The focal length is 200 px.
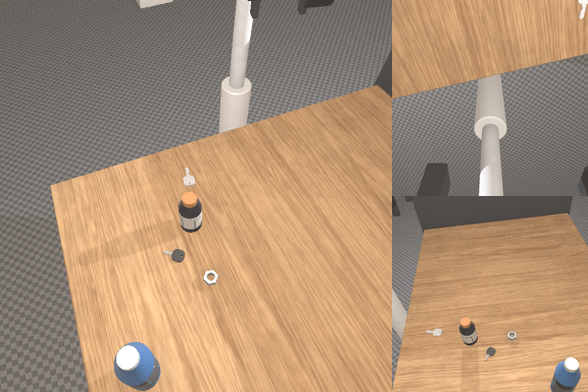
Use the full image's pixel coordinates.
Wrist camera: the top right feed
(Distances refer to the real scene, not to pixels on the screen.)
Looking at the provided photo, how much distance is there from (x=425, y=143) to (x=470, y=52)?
5.329 ft

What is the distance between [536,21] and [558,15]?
4.3 centimetres

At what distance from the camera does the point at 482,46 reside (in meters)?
0.433

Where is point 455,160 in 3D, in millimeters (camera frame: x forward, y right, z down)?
(1994, -355, 639)

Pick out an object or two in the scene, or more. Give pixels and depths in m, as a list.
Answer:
- key (583, 2): 0.386 m

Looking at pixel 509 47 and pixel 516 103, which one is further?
pixel 516 103

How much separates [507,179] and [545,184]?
438 mm

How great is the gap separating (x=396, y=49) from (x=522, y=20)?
285mm

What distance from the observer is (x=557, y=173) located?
6.878ft

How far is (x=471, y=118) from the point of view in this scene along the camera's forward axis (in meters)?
1.713

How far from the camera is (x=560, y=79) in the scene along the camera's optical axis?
1.523 meters

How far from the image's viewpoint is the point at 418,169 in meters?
2.063

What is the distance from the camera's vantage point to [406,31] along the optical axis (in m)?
0.415

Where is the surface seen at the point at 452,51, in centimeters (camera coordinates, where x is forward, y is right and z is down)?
(43.9, -8.5, -10.4)

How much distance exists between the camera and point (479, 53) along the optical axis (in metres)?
0.442

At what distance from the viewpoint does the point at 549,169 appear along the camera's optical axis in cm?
206.8
